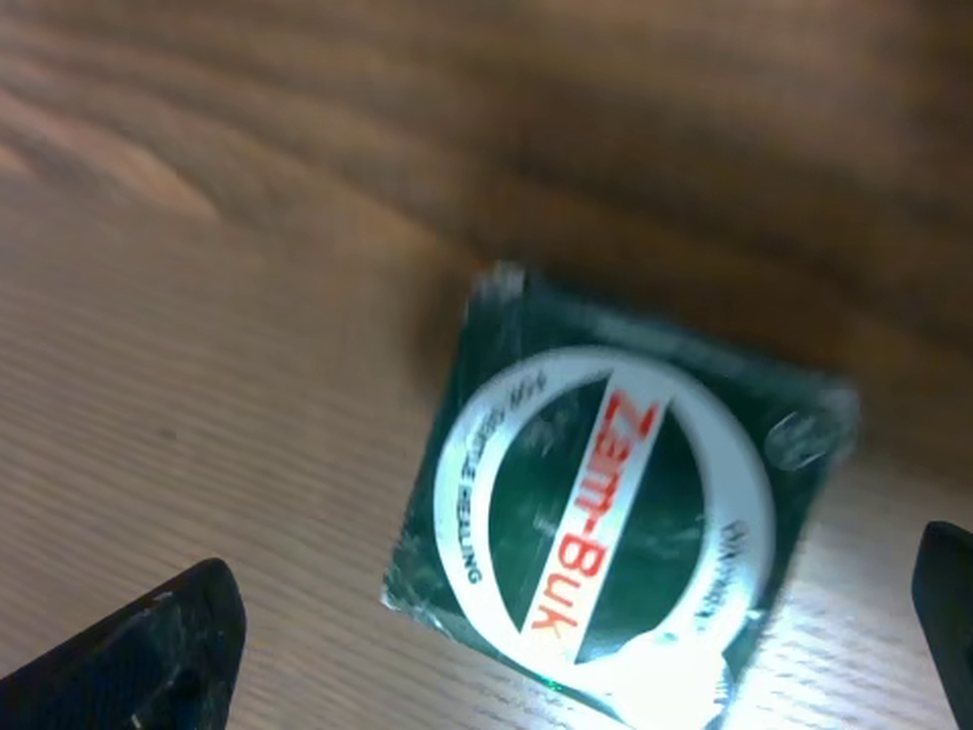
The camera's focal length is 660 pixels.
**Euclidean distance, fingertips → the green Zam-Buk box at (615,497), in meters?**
The distance from the fingertips to the green Zam-Buk box at (615,497) is 0.019 m.

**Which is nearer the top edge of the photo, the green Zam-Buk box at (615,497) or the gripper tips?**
The green Zam-Buk box at (615,497) is closer to the top edge than the gripper tips.

